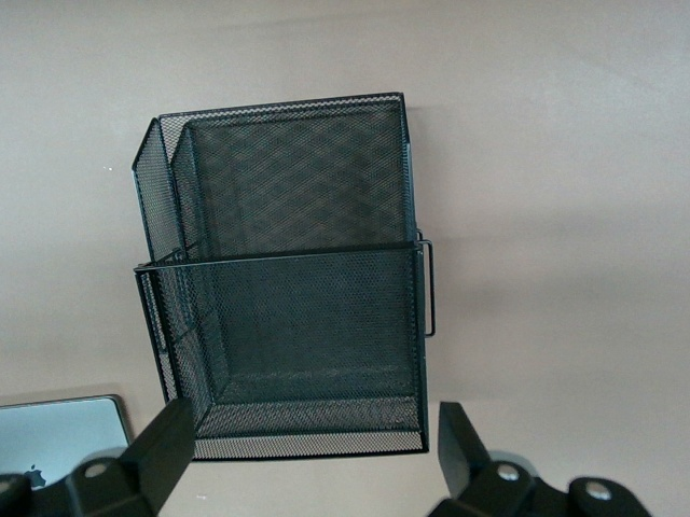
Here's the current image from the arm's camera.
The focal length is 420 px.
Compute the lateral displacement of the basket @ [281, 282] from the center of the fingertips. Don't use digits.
sixty-seven millimetres left
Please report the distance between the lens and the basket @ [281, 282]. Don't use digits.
five hundred twelve millimetres
